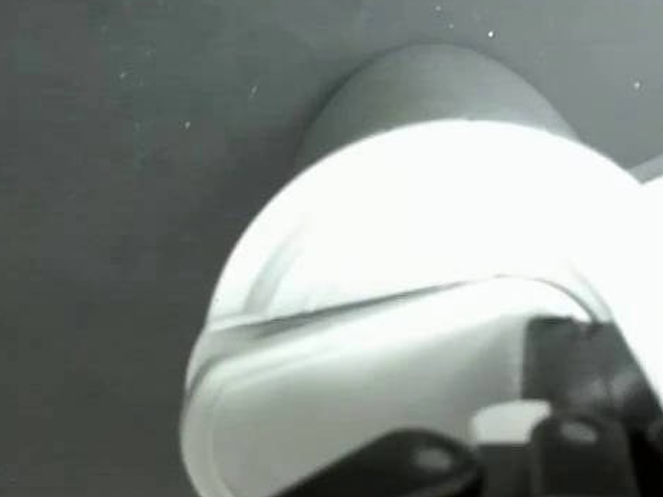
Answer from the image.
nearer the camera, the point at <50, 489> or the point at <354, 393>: The point at <354, 393>
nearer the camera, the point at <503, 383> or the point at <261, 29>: The point at <503, 383>
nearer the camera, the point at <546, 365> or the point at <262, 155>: The point at <546, 365>
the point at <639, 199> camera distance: 16.8 cm
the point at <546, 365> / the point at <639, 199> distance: 3.5 cm
